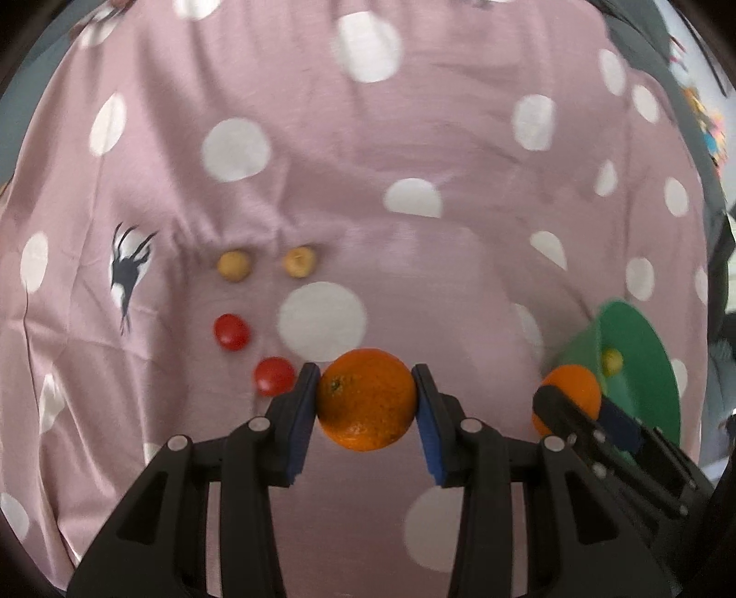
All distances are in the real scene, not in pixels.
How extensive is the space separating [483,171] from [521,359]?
0.21 meters

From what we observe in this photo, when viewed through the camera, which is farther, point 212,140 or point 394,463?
point 212,140

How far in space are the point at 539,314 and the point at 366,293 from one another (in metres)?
0.18

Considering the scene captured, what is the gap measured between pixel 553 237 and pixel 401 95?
0.932ft

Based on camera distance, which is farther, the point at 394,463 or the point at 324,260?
the point at 324,260

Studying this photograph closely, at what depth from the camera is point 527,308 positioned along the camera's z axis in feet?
0.83

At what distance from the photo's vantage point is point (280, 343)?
0.21m

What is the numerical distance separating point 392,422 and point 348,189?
0.799 feet

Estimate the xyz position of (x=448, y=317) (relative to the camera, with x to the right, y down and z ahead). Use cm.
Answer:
(7.0, 1.4, 24.0)

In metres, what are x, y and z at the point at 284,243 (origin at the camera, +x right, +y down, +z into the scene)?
(-0.072, -0.049, 0.229)

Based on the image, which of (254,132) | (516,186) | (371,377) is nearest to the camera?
(371,377)

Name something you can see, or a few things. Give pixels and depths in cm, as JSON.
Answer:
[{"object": "pink dotted cloth", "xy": [414, 138], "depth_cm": 25.1}, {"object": "dusty pink cloth", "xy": [368, 152], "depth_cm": 26.4}]

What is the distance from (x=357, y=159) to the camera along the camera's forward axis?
0.885ft

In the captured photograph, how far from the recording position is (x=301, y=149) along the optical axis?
25.3 cm

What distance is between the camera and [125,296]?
0.539 feet

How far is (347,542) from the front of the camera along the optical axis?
5.28 inches

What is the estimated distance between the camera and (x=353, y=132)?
0.24 meters

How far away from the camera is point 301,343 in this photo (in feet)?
0.69
